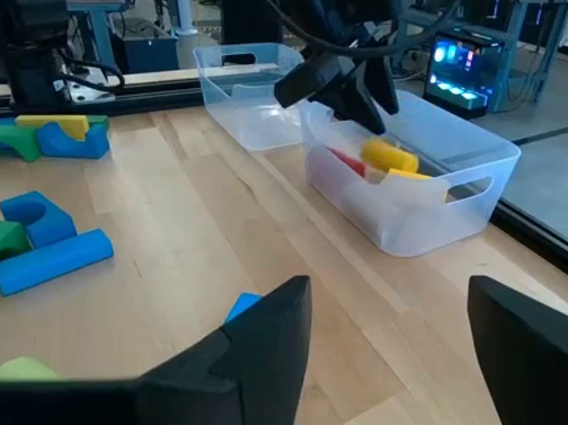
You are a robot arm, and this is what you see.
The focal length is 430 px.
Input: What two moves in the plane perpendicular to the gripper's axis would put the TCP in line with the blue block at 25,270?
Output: left: 9.7 inches, down: 3.2 inches
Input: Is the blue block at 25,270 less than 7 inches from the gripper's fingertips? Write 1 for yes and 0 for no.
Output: 0
